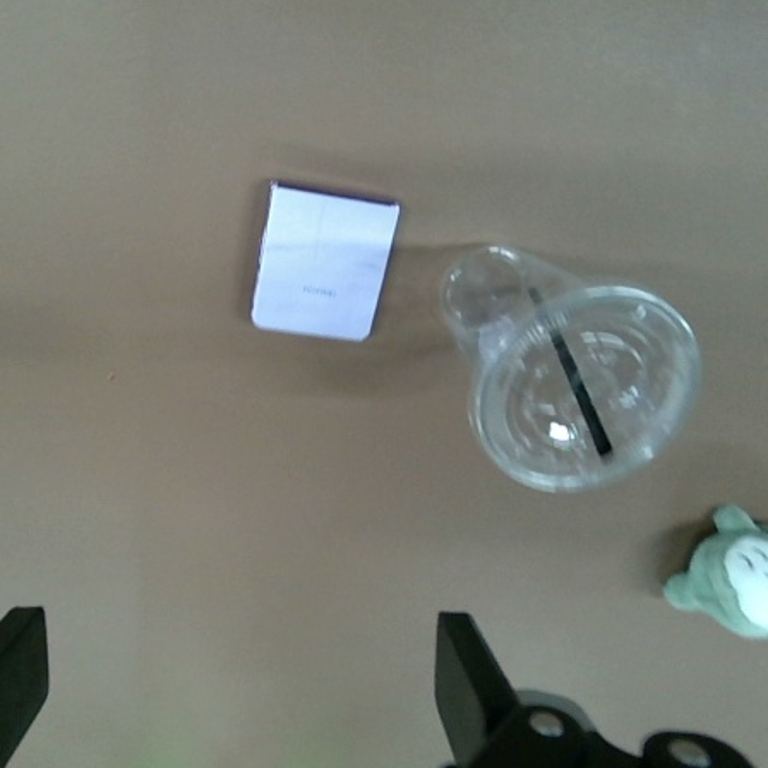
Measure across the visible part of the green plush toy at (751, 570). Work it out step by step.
Physical size ≈ 8.6 cm
Edges: (736, 633), (763, 523)
Size in the image = √((763 − 736)² + (633 − 523)²) = 113 px
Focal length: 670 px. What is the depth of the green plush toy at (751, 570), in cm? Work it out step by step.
Depth = focal length × physical size ÷ size in the image = 670 × 8.6 ÷ 113 = 51.0 cm
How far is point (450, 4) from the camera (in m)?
0.345
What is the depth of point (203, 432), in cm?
45.2
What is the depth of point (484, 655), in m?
0.127
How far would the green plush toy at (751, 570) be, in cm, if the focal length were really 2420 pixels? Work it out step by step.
Depth = focal length × physical size ÷ size in the image = 2420 × 8.6 ÷ 113 = 184.2 cm
